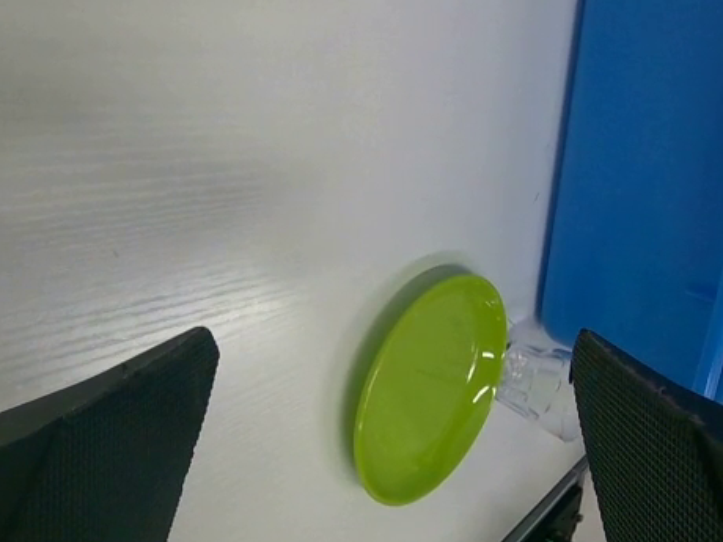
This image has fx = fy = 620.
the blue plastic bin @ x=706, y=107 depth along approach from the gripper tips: 9 inches
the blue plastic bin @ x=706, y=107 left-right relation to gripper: Right
